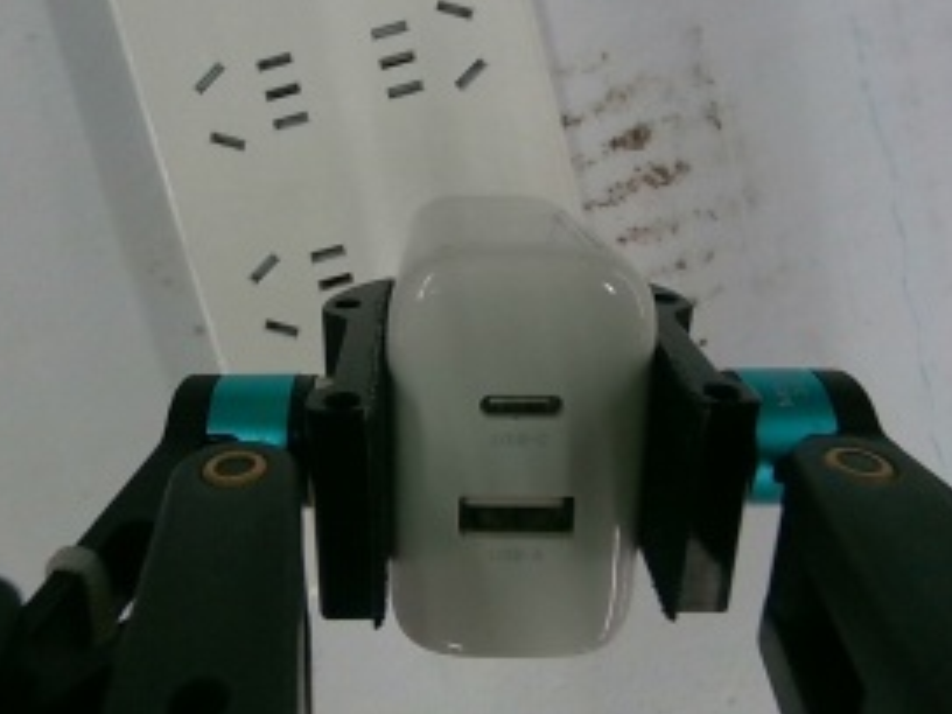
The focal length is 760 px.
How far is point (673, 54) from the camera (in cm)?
18.7
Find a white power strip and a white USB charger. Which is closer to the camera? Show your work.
White power strip: pixel (313, 71), depth ≈ 16.1 cm
White USB charger: pixel (519, 442), depth ≈ 8.6 cm
Compare the depths: 8.6 < 16.1
Closer: white USB charger
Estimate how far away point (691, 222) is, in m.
0.192
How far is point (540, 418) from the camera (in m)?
0.086
